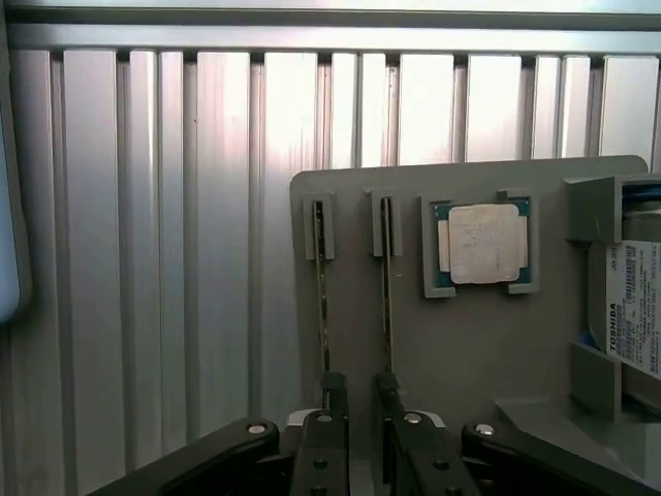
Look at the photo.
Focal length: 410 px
depth of the ram at pixel column 386, row 280
In m, please.
=> 0.219
Compare the depth of the slatted table at pixel column 156, row 258 and the point at column 646, row 212; which is closer to the camera?
=> point at column 646, row 212
Can you tell how far the point at column 325, row 285 is from the camera, in m?
=> 0.239
Between the ram at pixel column 386, row 280 and the point at column 72, row 453, what's the distance, in m?
=> 0.227
How far does the grey holder at pixel column 486, row 350 sit from the slatted table at pixel column 156, row 258, in m?
=> 0.206
